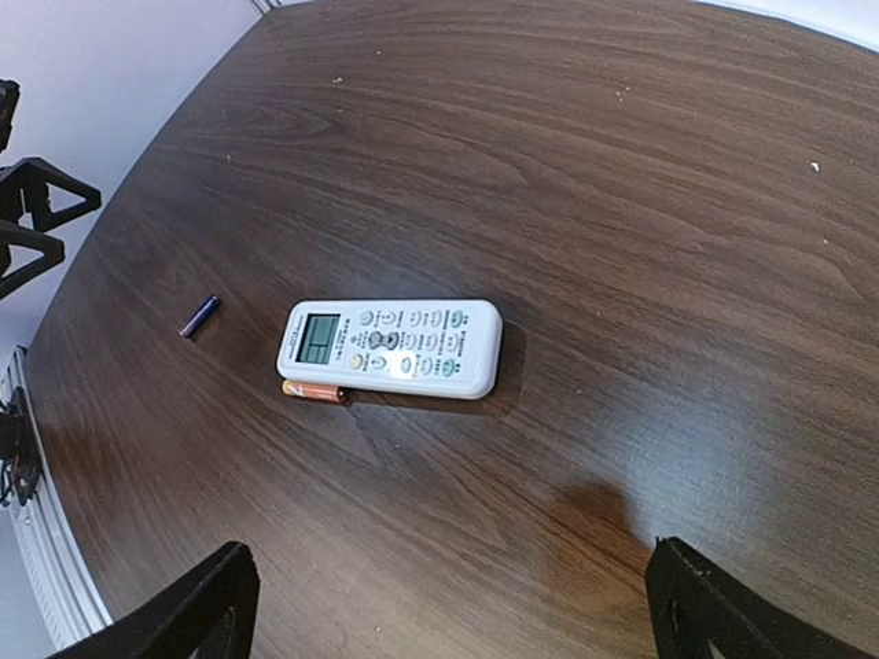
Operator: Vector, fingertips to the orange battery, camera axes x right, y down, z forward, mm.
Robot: (-76, -17, 167)
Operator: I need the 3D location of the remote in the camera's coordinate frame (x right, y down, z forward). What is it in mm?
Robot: (-22, 10, 236)
